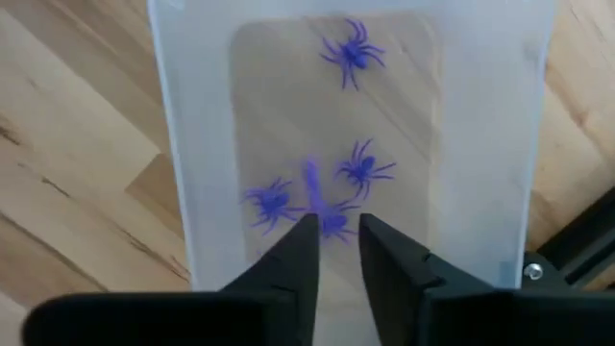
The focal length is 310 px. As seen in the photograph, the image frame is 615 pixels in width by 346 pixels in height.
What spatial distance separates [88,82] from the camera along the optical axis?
0.529ft

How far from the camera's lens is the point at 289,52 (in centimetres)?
16.0

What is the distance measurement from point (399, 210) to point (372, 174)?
2.7 centimetres

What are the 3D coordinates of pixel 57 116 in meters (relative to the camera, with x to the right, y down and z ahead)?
(-0.137, -0.030, 0.164)

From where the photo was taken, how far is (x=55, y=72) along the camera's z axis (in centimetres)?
15.9

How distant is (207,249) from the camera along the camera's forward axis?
184mm

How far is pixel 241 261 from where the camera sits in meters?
0.185

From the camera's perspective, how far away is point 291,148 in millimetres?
171

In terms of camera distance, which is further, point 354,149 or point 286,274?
point 354,149

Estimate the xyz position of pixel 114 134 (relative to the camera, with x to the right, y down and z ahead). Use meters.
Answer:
(-0.108, -0.021, 0.167)

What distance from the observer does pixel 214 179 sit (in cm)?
17.4

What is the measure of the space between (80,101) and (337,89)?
0.137 m

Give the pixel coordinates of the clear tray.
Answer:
(192, 144)

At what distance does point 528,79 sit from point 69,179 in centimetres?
26.1

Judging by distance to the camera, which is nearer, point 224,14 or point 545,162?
point 224,14

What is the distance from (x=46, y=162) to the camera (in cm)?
16.9

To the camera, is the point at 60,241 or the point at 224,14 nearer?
the point at 224,14

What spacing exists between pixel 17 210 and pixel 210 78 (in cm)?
13.4
